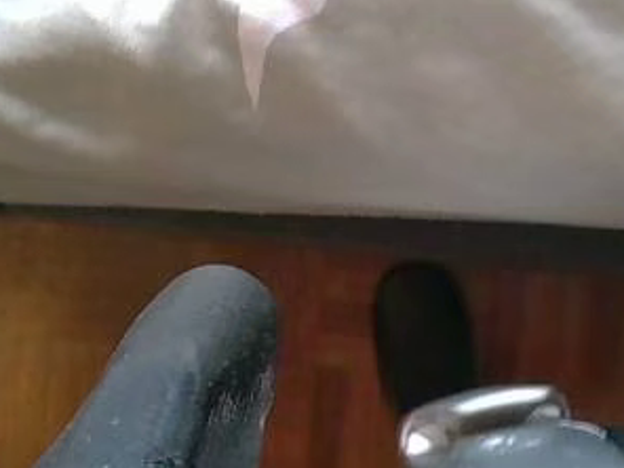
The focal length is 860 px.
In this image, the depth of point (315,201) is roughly 263mm.
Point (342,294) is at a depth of 673mm.
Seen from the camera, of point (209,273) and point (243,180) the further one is point (243,180).
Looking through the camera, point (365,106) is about 222mm away.
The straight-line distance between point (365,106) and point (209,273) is 132mm.
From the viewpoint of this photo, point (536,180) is 234mm away.
